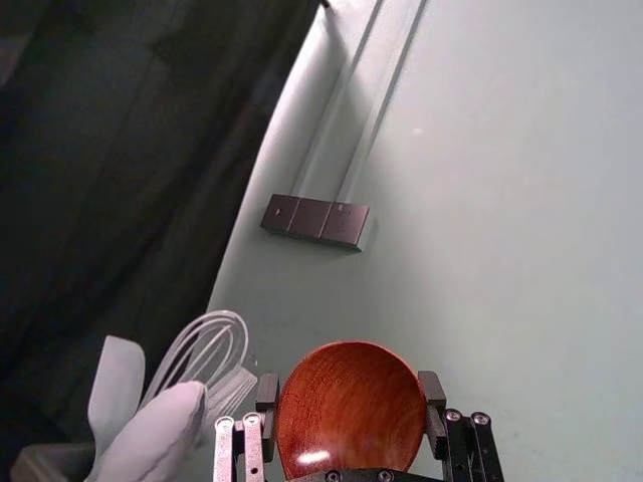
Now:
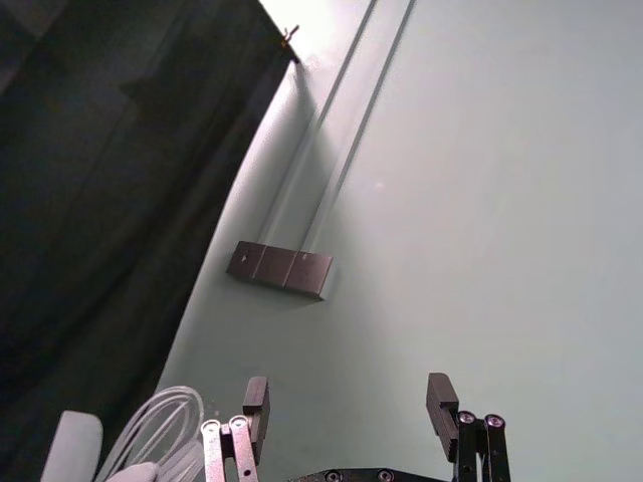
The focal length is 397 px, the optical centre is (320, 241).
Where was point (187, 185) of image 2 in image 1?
[218, 137]
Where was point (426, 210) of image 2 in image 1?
[469, 154]
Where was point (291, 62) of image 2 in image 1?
[320, 6]
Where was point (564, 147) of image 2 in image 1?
[629, 76]
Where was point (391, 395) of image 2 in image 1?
[431, 344]
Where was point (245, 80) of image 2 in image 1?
[273, 26]
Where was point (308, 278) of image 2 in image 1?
[345, 229]
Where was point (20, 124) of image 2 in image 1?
[51, 74]
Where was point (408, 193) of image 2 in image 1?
[449, 137]
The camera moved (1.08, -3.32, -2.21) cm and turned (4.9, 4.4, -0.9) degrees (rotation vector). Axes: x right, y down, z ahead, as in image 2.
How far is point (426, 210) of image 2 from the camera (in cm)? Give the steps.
Match in image 1: (469, 154)
Lens distortion: small
Corrected for the turn = (469, 154) rotated by (-4.9, -4.4, 0.9) degrees = (434, 193)
Disparity in y = 193 - 210 = -17 px
Pixels from centre = 193 - 241 = -48 px
Depth = (focal length × move down - pixels from centre × move ahead) / disparity = (397 × (-3.32) - (-48) × (-2.21)) / (-17) = (-1318.04 - 106.08) / (-17) = -1424.12 / (-17) = 83.8 cm
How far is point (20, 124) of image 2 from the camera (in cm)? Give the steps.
Match in image 1: (51, 74)
Lens distortion: small
Corrected for the turn = (51, 74) rotated by (-4.9, -4.4, 0.9) degrees = (17, 100)
Disparity in y = 100 - 124 = -24 px
Pixels from centre = 100 - 241 = -141 px
Depth = (focal length × move down - pixels from centre × move ahead) / disparity = (397 × (-3.32) - (-141) × (-2.21)) / (-24) = (-1318.04 - 311.61) / (-24) = -1629.65 / (-24) = 67.9 cm
